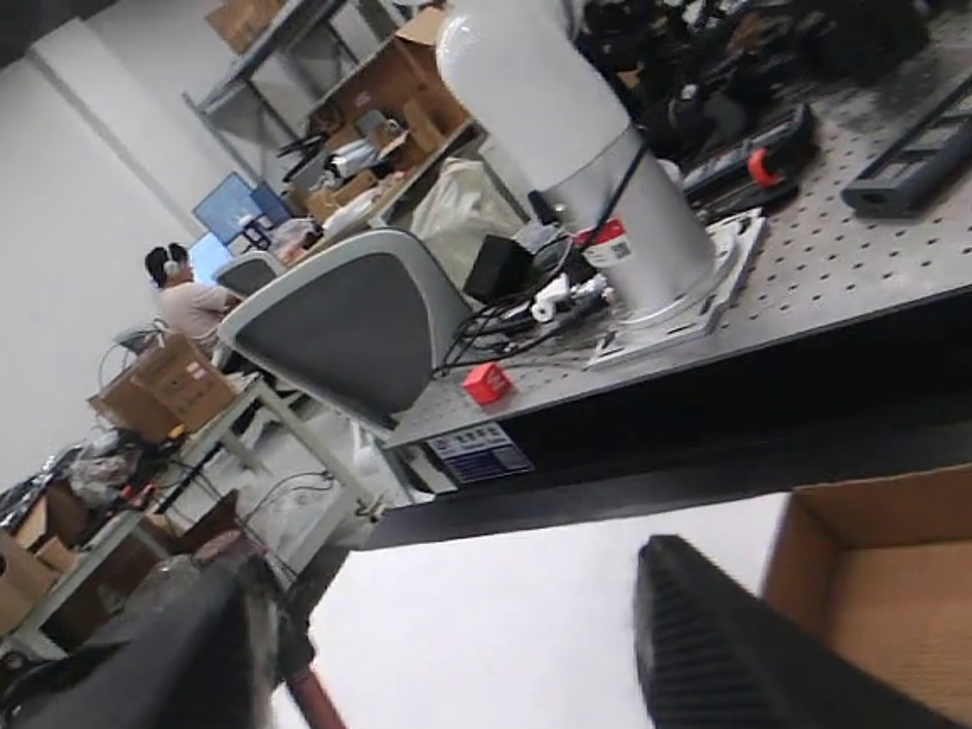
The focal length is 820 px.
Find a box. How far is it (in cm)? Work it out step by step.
Location: (172, 388)
Endpoints: (129, 428), (210, 359)
Span in the image = √((210 − 129)² + (428 − 359)²) = 106 px
Actual span ≈ 32.6 cm
Distance from the camera = focal length × actual span ÷ span in the image = 820 × 32.6 ÷ 106 = 252.2 cm
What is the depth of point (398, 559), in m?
0.903
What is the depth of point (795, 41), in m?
0.912
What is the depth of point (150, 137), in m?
4.097
